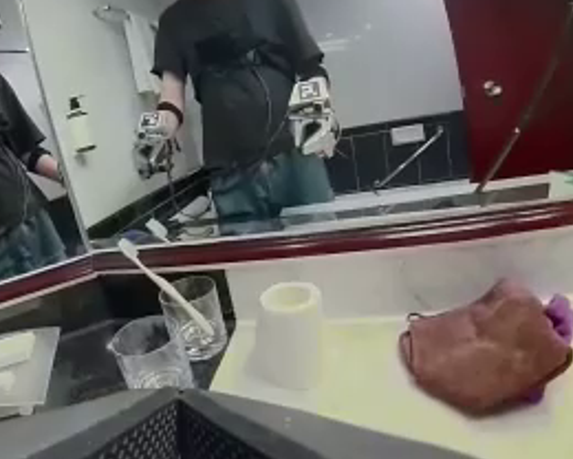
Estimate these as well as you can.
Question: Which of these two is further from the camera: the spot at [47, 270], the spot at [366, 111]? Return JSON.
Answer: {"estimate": "spot at [366, 111]"}

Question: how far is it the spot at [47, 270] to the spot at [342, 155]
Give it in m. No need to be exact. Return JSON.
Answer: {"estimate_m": 2.4}

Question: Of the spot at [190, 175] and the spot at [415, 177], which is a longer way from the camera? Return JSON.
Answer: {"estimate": "spot at [415, 177]"}

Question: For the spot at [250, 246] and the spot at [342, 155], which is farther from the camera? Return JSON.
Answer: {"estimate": "spot at [342, 155]"}

